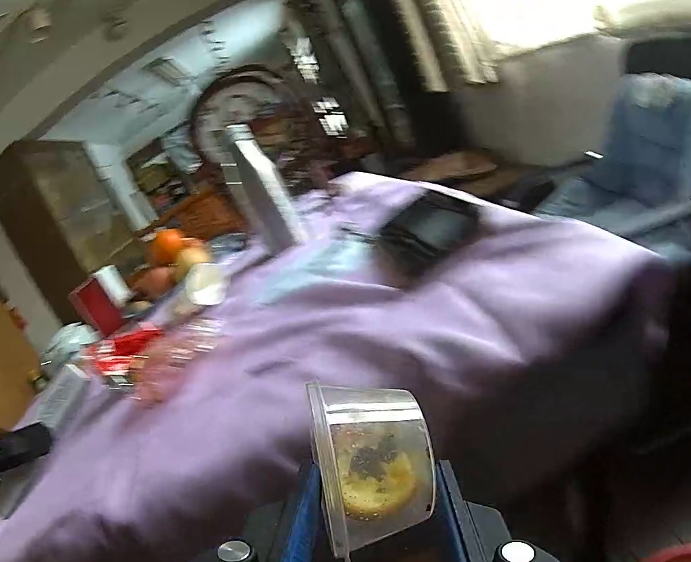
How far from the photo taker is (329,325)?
12.28 inches

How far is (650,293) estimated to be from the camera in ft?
0.74

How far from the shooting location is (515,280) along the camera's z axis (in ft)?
0.77

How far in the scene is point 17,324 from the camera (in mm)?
2334

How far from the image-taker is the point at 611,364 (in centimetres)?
22.4

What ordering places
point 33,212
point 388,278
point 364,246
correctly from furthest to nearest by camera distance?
point 33,212, point 364,246, point 388,278

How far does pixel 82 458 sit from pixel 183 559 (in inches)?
8.31

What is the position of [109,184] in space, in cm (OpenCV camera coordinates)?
(-233.3, -105.7, 367.9)

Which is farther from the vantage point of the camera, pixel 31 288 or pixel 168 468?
pixel 31 288

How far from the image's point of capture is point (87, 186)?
122.67 inches

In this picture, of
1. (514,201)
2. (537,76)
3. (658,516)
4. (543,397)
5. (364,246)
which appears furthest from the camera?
(537,76)

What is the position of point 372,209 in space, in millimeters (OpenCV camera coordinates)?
(37, -102, 590)

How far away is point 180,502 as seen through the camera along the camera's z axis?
0.680 feet

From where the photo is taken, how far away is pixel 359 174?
3.205 feet

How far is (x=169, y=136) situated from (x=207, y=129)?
4.38 metres

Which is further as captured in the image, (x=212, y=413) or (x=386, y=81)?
(x=386, y=81)

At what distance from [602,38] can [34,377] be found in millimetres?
3315

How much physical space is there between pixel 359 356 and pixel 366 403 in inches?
4.39

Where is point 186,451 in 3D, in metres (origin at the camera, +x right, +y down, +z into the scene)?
(-0.102, 0.102, 0.236)

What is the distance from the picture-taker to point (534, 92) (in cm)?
128.7

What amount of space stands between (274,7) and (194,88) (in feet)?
4.53

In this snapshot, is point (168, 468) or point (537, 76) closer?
point (168, 468)

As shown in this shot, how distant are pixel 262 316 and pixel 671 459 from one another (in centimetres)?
98.8
